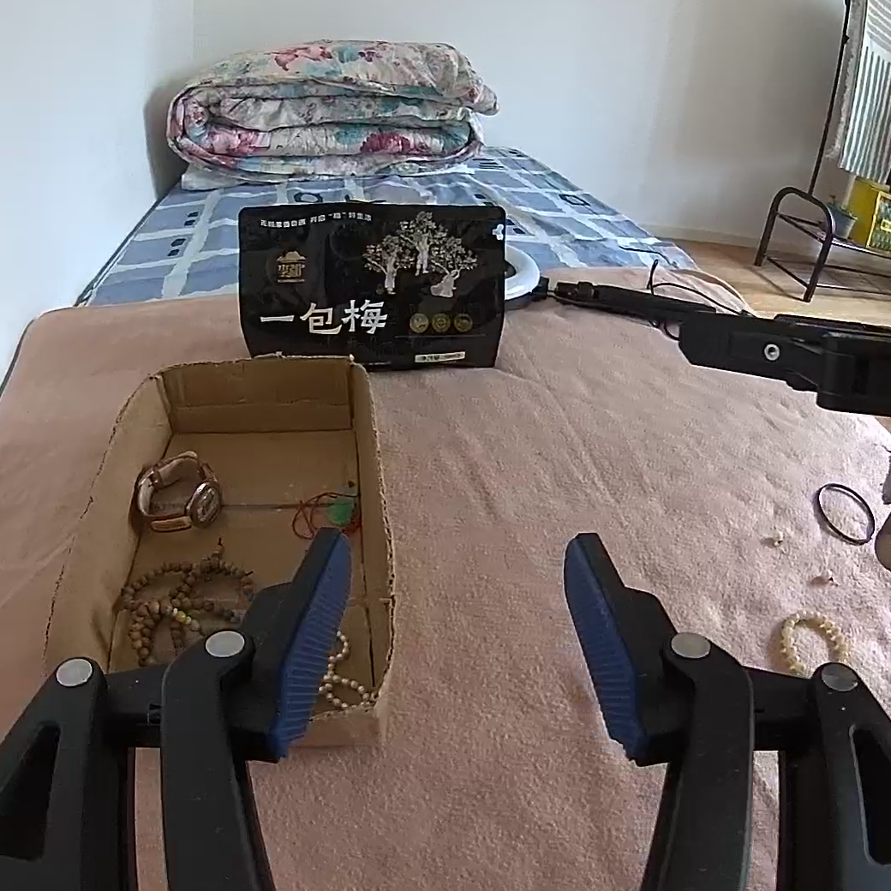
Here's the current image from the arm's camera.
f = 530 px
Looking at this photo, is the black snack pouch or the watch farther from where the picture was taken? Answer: the black snack pouch
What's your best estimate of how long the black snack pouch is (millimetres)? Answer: 239 millimeters
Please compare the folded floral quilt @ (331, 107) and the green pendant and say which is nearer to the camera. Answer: the green pendant
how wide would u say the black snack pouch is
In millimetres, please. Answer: 149 millimeters
